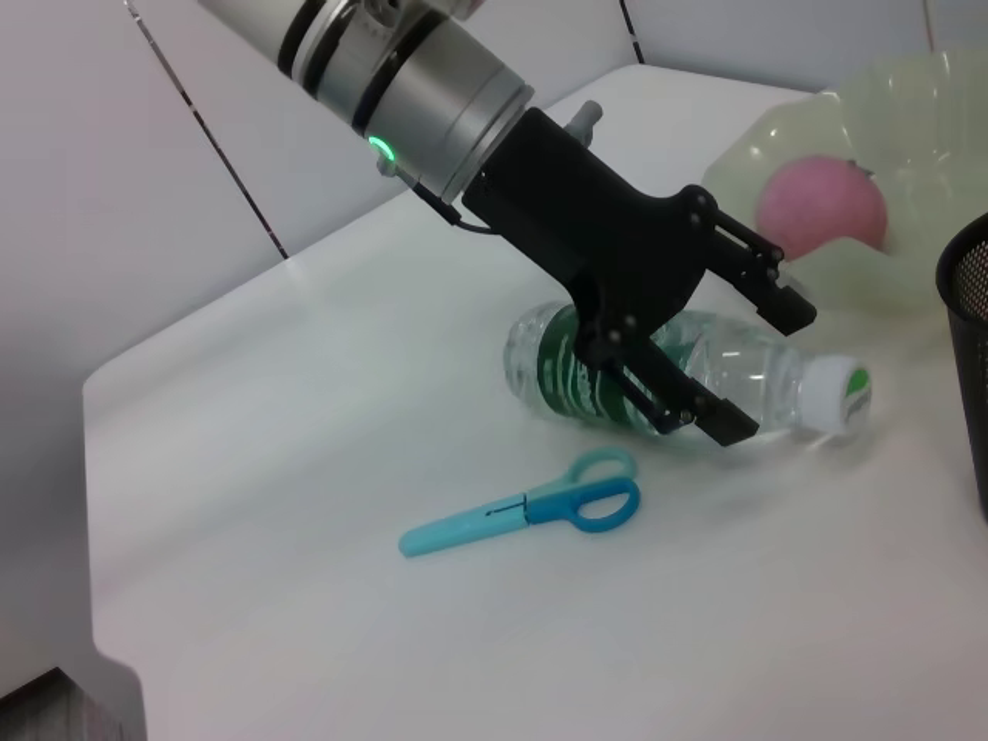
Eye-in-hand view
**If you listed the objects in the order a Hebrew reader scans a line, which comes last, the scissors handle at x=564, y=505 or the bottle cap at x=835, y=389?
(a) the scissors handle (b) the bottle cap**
(a)

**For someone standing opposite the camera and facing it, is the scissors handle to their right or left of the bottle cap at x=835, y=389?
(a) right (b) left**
(a)

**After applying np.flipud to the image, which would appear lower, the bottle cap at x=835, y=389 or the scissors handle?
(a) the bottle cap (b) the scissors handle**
(a)

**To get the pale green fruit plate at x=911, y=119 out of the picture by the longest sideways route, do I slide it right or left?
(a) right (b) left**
(b)

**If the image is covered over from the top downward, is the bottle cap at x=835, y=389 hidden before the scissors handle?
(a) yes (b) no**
(a)

